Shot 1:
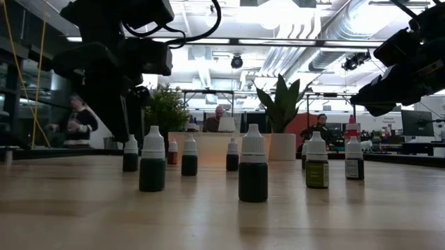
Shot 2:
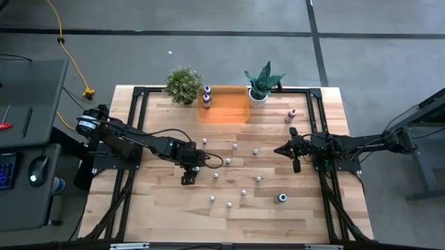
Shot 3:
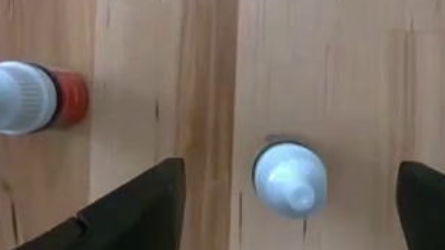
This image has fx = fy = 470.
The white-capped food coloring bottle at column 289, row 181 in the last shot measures 2 cm across.
